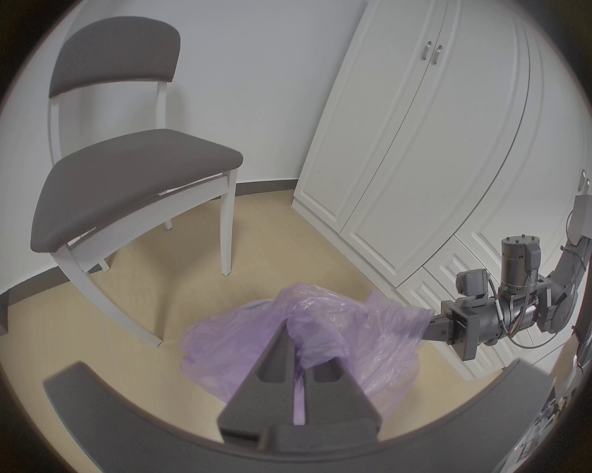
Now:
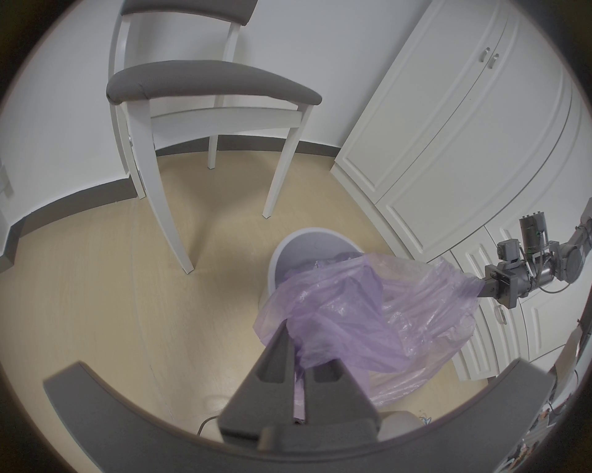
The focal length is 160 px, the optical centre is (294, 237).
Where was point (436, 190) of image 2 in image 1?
[397, 209]
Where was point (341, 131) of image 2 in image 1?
[297, 161]
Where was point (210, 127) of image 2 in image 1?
[124, 237]
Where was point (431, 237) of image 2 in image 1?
[401, 257]
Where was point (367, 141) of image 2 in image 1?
[320, 171]
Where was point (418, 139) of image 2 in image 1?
[369, 161]
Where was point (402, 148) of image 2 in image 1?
[355, 173]
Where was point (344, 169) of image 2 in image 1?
[303, 203]
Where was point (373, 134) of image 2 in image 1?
[324, 163]
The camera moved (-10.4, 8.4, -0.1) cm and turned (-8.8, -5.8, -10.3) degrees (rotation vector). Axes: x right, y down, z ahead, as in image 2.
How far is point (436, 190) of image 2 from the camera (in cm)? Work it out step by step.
Match in image 1: (397, 209)
Lens distortion: too large to triangulate
Estimated depth ≈ 52.7 cm
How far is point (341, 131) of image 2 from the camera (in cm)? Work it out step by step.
Match in image 1: (297, 161)
Lens distortion: too large to triangulate
Estimated depth ≈ 102.6 cm
